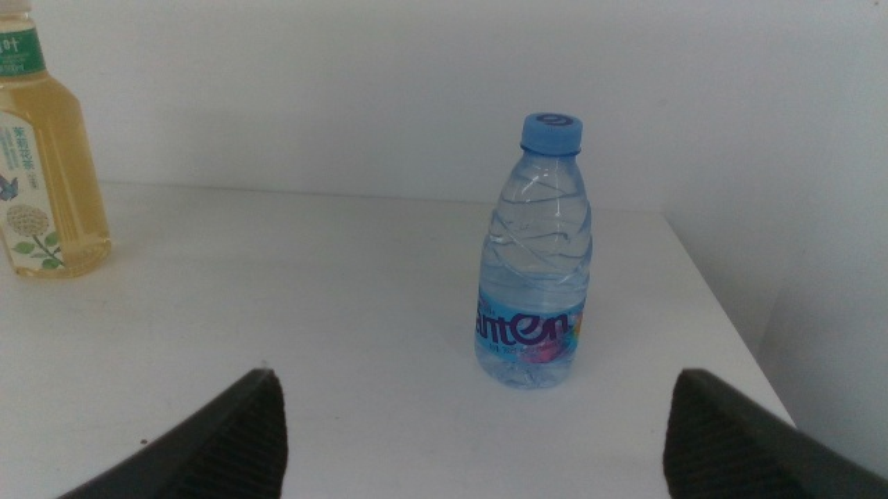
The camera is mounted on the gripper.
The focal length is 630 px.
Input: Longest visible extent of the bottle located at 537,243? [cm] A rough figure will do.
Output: Approximately 17 cm.
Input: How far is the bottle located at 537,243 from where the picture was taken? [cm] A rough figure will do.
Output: Approximately 35 cm.
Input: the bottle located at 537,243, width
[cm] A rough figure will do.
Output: Approximately 6 cm.
